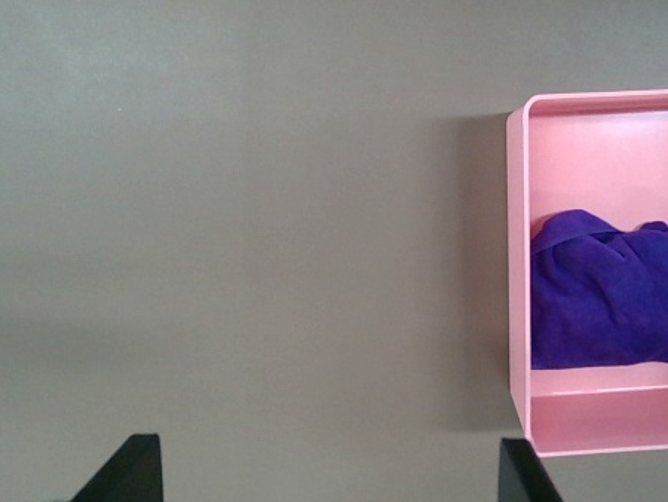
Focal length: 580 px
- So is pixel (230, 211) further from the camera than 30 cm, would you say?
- Yes
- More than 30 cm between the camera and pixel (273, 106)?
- Yes
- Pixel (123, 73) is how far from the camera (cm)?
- 56.4 cm
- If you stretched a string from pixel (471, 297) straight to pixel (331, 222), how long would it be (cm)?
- 16.4 cm
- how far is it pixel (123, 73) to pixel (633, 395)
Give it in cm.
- 61.3 cm
